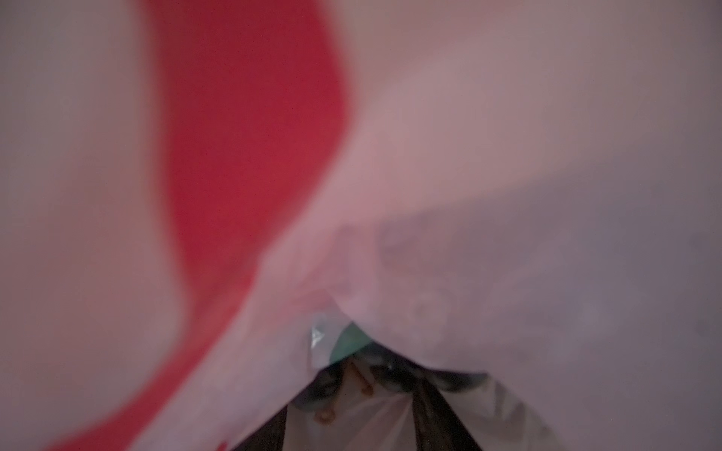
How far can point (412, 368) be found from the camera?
10.3 centimetres

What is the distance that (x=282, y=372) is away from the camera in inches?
4.07

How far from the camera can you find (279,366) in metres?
0.111

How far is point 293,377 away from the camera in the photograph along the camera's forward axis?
99mm

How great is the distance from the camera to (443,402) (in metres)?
0.073

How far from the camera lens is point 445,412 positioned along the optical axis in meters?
0.069

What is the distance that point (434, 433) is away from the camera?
6.6 centimetres
